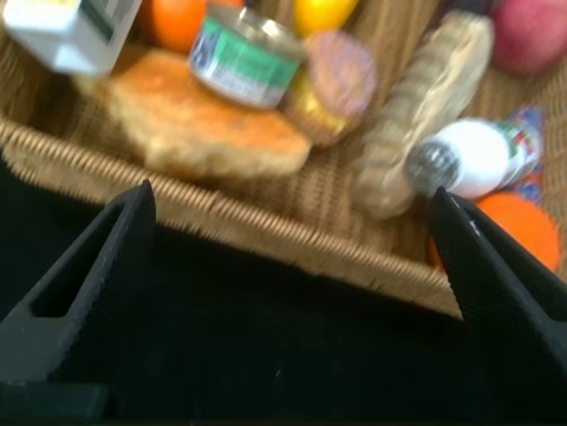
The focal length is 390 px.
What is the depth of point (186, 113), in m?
0.213
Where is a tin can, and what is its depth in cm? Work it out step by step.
Position in the image: (246, 55)
Opposite edges: (198, 34), (291, 79)
Size in the image = sqrt((291 - 198)^2 + (79 - 34)^2) = 103 px
Real size ≈ 5.7 cm
Distance from the camera = focal length * real size / size in the image = 390 * 5.7 / 103 = 21.6 cm
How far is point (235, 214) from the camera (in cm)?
19.9
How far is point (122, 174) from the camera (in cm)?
18.9
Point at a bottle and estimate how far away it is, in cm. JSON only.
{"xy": [72, 31], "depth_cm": 18.1}
